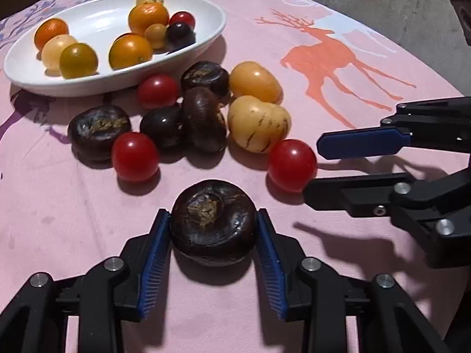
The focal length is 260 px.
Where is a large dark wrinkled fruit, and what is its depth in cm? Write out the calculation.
Position in the image: (214, 216)
Opposite edges: (169, 223), (256, 223)
Apparent span = 256 - 169 = 87 px
Physical span ~ 3.8 cm
Depth = focal length * physical span / apparent span = 260 * 3.8 / 87 = 11.4 cm
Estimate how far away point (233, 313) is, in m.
0.10
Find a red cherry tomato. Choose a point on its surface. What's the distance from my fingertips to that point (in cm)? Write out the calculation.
Where the fingertips would meet: pixel (211, 220), depth ~ 13.1 cm
Red cherry tomato: pixel (292, 160), depth ~ 13.5 cm
Ahead = object depth - fingertip depth = 13.5 - 13.1 = 0.4 cm
Right of the fingertips ~ 4.5 cm
Down from the fingertips ~ -3.1 cm
Distance = sqrt(ahead**2 + right**2 + down**2) = sqrt(0.4**2 + 4.5**2 + (-3.1)**2) = 5.5 cm
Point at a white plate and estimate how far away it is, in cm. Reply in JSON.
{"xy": [98, 21], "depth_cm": 30.8}
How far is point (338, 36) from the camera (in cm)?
31.3
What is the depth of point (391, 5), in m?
0.95
